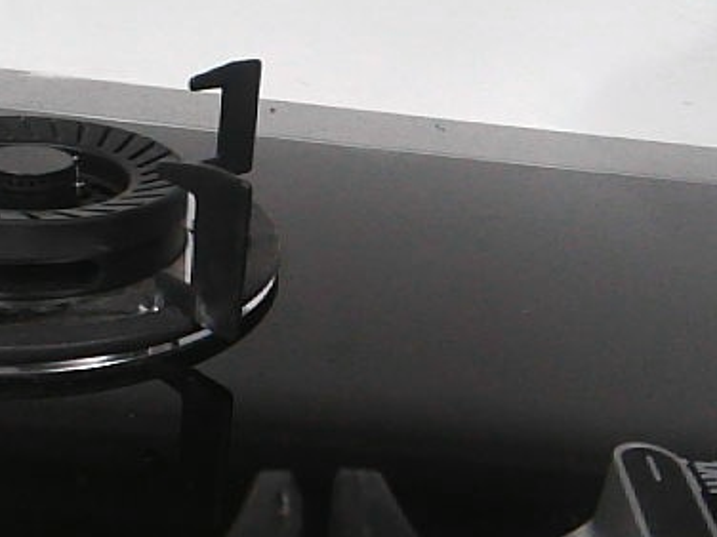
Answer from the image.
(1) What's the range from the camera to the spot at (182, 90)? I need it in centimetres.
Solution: Roughly 57.8 centimetres
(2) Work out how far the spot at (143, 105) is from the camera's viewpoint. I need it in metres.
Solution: Roughly 0.537 metres
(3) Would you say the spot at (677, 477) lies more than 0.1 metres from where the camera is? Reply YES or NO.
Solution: YES
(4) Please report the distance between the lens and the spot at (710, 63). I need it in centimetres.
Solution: Roughly 59.1 centimetres
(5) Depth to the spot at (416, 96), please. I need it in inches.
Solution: Roughly 23.2 inches
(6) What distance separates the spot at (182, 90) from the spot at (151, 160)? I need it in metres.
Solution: Roughly 0.241 metres
